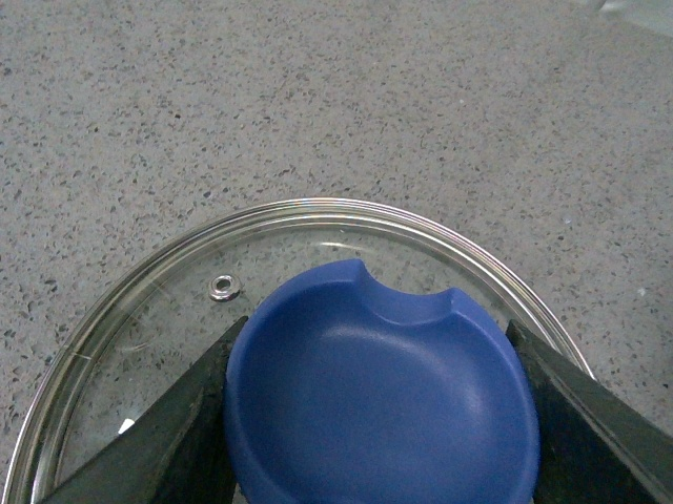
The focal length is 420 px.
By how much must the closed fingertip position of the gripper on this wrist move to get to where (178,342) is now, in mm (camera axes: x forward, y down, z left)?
(29, 8, 60)

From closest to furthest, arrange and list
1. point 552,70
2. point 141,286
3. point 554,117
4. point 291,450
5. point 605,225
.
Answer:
point 291,450 → point 141,286 → point 605,225 → point 554,117 → point 552,70

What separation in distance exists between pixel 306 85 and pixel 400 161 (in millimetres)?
66

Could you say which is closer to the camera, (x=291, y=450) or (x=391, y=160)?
(x=291, y=450)

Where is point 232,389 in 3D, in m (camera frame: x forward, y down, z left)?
(0.074, 0.023, 0.018)

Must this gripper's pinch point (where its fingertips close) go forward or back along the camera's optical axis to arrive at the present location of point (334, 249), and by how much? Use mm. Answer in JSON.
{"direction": "forward", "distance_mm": 57}

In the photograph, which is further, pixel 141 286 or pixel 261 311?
pixel 141 286

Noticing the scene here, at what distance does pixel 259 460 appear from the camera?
2.74 inches

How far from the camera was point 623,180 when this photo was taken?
21.6 cm

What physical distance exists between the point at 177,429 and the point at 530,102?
0.837 ft

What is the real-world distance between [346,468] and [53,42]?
0.240 m

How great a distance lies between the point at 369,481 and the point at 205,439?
1.17 inches

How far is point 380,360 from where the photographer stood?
3.40 inches

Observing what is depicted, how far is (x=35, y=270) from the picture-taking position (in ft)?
0.454

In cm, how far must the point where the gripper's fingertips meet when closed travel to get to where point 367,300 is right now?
1.7

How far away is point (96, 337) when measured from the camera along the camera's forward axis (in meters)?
0.121

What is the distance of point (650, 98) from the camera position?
27.0cm

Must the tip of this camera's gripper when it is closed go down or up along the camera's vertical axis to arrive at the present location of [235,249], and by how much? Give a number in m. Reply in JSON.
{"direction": "up", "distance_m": 0.022}

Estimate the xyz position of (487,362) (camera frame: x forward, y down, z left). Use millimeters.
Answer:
(82, 20, -30)

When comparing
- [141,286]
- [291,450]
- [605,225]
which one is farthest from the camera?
[605,225]

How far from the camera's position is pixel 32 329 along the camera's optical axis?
12.9 cm

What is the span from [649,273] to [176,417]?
201mm

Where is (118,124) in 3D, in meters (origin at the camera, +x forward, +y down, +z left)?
(0.180, -0.058, 0.094)

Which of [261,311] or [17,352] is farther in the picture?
[17,352]

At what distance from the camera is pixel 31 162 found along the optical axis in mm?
162

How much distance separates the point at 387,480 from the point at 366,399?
0.048 ft

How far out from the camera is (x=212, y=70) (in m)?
0.211
